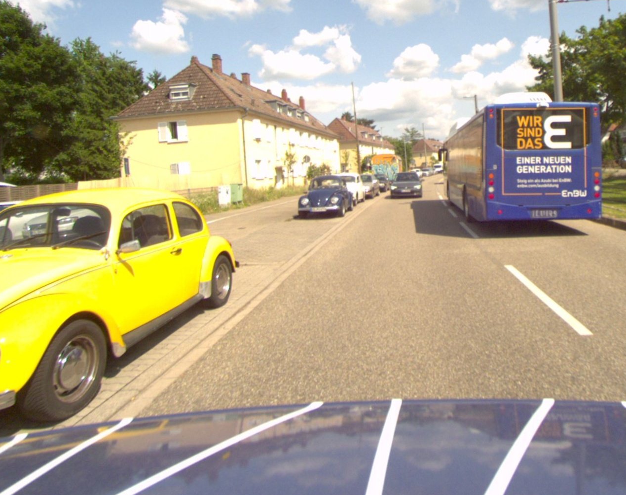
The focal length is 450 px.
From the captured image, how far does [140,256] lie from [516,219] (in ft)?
21.1

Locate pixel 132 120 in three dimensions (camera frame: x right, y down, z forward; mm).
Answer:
(-12192, -8952, 33150)

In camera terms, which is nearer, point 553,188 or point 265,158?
point 553,188

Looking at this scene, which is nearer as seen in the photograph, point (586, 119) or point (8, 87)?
point (586, 119)

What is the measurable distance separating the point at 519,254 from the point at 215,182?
2231 cm

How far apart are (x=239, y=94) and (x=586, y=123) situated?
29.9 meters

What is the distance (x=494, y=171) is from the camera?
812 cm

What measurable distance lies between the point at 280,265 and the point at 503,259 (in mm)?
4129

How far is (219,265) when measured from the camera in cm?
593

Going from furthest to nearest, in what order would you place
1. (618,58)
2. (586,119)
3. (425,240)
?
(618,58)
(425,240)
(586,119)

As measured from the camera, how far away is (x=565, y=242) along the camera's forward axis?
9.00 metres

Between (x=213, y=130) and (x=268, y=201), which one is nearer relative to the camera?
(x=268, y=201)

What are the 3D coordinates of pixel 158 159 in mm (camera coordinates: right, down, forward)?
(-10307, -6273, 33105)

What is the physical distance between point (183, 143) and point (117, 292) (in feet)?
98.7

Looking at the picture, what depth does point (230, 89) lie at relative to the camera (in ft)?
111

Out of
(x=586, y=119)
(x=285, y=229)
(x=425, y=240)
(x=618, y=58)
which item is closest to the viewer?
(x=586, y=119)

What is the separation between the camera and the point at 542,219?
805 cm

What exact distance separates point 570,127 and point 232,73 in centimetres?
3718

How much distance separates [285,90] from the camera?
4952cm

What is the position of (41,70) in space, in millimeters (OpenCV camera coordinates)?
(-17967, -12192, 32916)

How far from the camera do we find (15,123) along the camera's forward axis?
105ft

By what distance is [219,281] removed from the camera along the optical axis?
19.2ft

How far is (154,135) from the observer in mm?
32897
